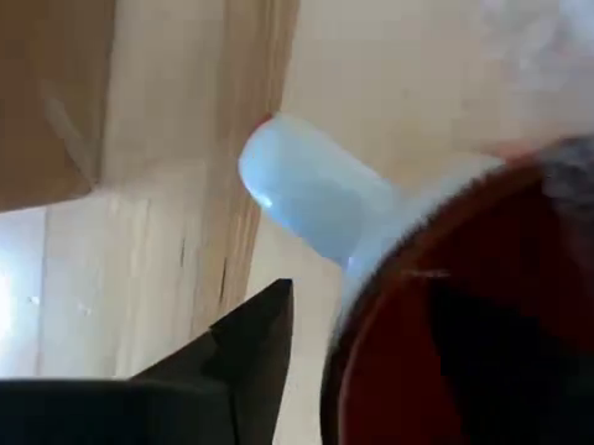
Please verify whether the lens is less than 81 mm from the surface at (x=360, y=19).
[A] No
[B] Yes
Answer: A
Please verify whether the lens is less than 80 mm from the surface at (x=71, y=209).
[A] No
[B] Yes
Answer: A
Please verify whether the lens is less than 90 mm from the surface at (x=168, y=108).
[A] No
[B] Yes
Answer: A
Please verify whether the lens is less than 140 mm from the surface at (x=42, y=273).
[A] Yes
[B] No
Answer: B
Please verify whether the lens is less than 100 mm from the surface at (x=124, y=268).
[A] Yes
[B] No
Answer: B
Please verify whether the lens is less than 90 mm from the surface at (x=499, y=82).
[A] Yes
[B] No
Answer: B
